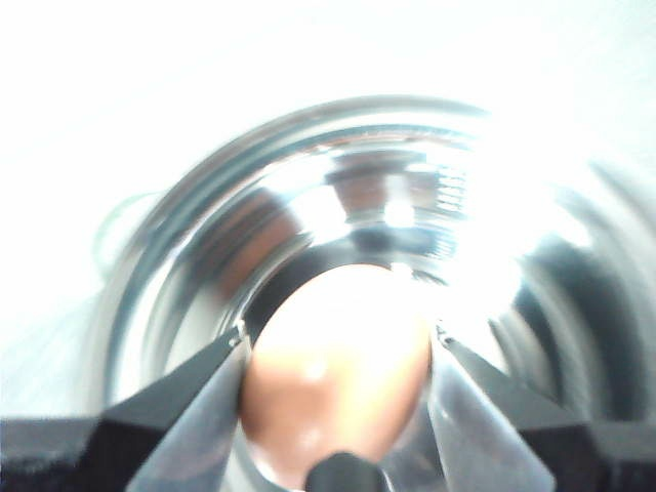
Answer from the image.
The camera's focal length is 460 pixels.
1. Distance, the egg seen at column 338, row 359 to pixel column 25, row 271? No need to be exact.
36 cm
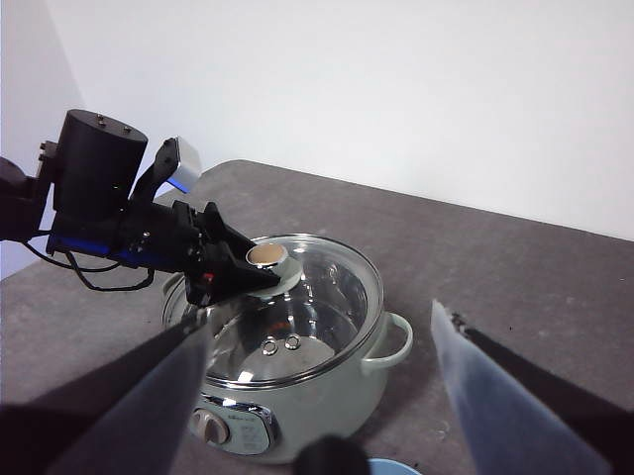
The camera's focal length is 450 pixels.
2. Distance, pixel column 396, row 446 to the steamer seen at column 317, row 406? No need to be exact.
12 cm
